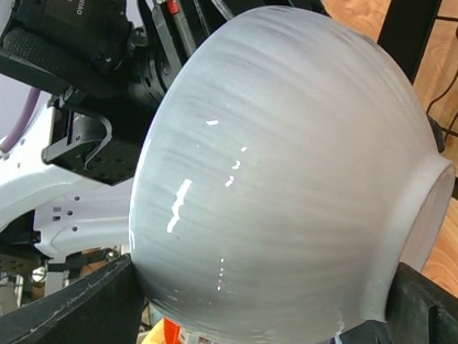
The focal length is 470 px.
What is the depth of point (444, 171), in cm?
13.4
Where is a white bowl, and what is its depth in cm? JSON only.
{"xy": [292, 190], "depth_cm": 11.9}
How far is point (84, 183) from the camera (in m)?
0.373
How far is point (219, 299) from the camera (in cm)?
12.9
